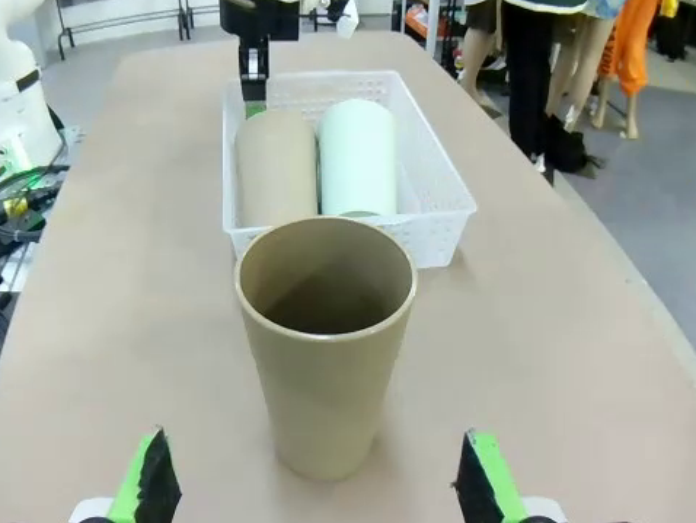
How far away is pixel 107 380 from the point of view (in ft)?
1.24

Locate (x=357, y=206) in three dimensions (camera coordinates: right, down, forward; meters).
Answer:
(0.008, -0.048, 0.455)

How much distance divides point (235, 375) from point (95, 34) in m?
4.07

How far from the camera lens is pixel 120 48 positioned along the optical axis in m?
3.42

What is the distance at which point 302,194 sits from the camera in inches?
17.85

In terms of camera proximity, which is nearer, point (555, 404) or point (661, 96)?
point (555, 404)

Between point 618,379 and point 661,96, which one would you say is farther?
point 661,96

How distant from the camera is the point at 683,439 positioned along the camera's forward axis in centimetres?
34.9

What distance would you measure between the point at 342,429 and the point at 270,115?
33.4 cm

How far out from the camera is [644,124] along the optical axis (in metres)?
2.79

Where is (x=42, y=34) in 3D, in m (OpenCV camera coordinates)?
(-2.130, -1.656, 3.069)

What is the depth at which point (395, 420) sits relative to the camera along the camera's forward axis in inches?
14.41

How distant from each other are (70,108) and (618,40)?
304.0cm

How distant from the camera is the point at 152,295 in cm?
45.0

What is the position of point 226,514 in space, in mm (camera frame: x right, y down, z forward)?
(-77, 162, 305)

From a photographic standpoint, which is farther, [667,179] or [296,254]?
[667,179]

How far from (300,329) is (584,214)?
201.6 centimetres

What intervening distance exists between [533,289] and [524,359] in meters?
0.09

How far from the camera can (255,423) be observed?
35.9 cm

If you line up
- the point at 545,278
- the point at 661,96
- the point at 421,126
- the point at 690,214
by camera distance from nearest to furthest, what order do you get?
the point at 545,278 → the point at 421,126 → the point at 690,214 → the point at 661,96

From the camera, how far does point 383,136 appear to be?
20.05 inches

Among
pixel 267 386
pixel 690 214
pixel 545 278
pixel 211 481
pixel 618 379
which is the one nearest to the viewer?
pixel 267 386

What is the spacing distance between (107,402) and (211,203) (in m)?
0.26
